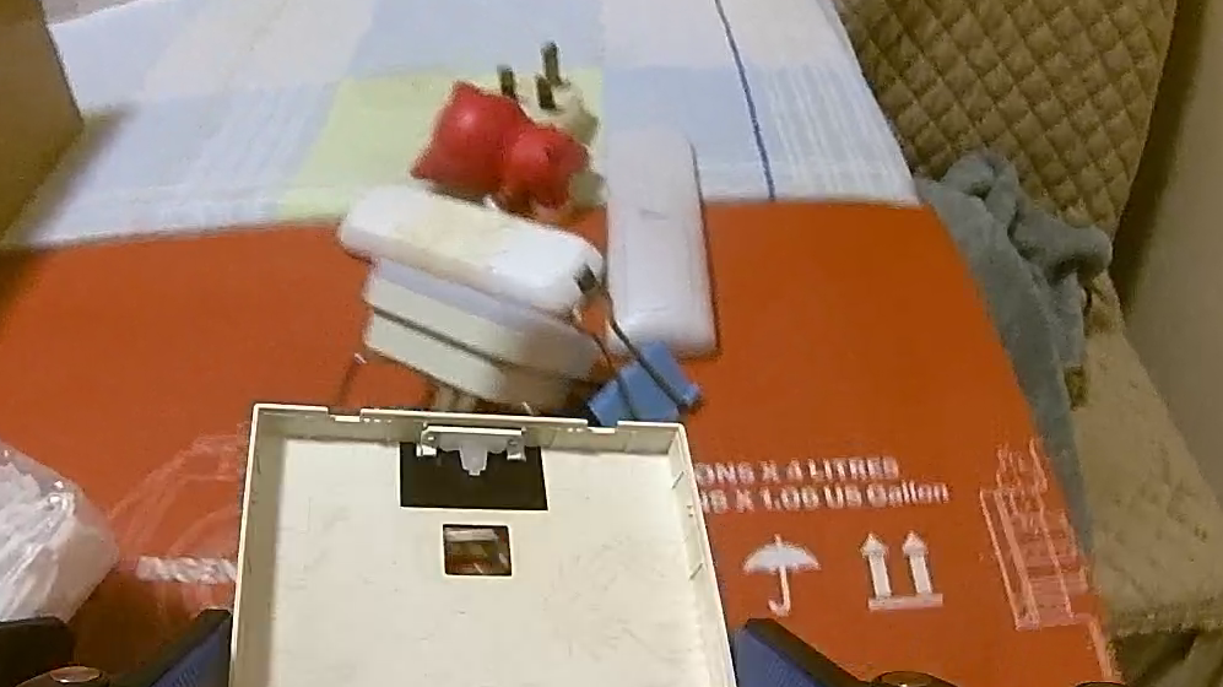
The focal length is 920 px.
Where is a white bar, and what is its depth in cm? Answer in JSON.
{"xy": [659, 250], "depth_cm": 34.7}
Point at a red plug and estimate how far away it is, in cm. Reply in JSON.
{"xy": [493, 146], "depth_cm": 38.2}
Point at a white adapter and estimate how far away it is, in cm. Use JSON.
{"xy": [481, 324], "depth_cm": 26.8}
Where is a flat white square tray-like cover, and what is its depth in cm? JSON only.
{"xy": [487, 643], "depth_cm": 13.6}
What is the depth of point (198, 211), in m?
0.43
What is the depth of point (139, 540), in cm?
29.7
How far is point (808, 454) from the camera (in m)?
0.29
